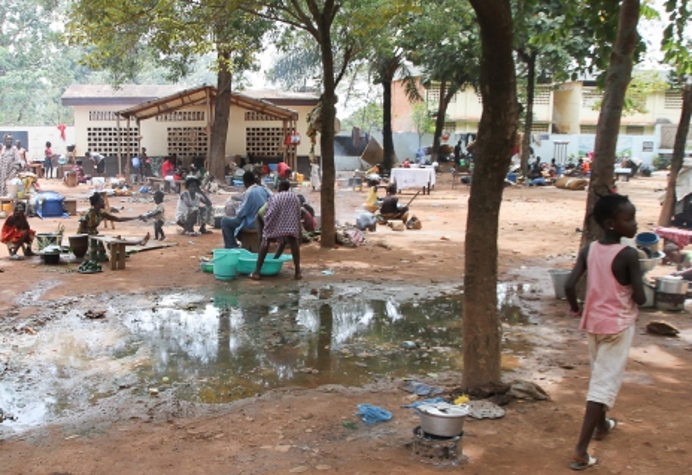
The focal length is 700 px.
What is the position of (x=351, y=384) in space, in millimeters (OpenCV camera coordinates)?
(42, 1178, 5669)

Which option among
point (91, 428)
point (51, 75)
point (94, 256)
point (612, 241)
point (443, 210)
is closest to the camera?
point (612, 241)

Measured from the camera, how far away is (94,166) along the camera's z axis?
2835 centimetres

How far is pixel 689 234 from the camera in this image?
987cm

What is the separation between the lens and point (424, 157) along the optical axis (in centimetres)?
3280

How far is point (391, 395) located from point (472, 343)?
2.57 feet

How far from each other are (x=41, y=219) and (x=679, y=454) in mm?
15215

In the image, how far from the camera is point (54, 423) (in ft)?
15.9

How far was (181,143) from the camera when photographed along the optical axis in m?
29.2

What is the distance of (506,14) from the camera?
178 inches

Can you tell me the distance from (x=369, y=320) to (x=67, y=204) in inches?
453

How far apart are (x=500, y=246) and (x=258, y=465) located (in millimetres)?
9429

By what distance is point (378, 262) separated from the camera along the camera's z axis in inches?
439

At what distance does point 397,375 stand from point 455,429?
5.85ft

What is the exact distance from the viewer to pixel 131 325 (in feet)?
24.5

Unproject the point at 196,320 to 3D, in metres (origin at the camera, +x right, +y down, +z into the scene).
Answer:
(-1.63, 0.91, 7.68)

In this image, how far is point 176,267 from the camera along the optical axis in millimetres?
10735

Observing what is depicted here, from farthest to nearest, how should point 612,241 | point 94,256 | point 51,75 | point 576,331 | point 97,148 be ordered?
1. point 51,75
2. point 97,148
3. point 94,256
4. point 576,331
5. point 612,241

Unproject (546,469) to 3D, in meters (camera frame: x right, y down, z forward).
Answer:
(1.12, 1.30, 3.99)

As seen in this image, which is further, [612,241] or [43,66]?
[43,66]

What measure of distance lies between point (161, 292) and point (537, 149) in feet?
110

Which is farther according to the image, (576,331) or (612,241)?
(576,331)
